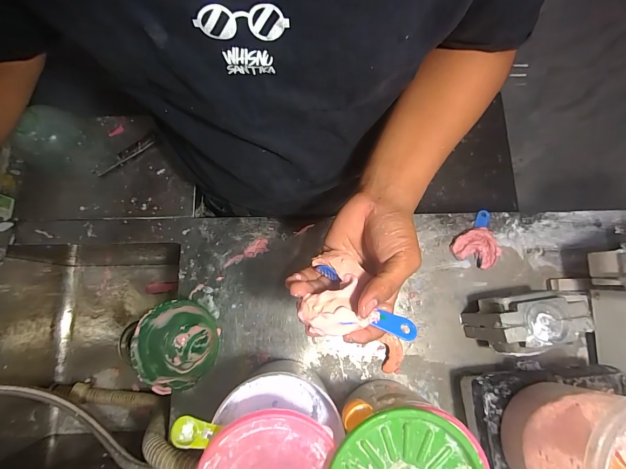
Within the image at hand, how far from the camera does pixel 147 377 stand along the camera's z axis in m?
0.434

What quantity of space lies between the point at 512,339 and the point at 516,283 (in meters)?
0.164

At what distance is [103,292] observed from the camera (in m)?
0.800

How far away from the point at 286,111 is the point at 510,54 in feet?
0.844

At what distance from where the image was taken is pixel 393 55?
25.0 cm

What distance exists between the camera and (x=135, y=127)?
23.04 inches

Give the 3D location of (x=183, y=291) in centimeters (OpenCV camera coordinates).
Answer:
(-21.7, 9.6, 52.9)

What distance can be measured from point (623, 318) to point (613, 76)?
5.836ft

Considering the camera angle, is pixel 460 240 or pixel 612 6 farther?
pixel 612 6

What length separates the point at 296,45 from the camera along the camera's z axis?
0.770 ft

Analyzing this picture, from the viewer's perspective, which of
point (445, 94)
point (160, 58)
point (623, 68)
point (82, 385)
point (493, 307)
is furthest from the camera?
point (623, 68)

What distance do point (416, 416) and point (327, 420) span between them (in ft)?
0.368

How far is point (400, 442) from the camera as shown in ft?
1.113

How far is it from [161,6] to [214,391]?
0.502 m

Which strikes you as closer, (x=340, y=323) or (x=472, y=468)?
(x=340, y=323)

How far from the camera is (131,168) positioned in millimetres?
567

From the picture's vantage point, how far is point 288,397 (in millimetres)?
425

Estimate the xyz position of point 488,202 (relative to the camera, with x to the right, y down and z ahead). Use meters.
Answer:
(0.779, -0.143, 1.402)

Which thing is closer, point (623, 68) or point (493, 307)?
point (493, 307)

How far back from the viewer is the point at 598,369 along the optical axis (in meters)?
0.442

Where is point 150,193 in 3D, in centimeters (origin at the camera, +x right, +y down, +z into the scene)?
(-28.9, -7.4, 56.2)

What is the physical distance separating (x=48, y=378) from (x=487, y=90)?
1.001 metres

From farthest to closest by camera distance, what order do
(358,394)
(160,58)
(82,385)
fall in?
(82,385) > (358,394) > (160,58)
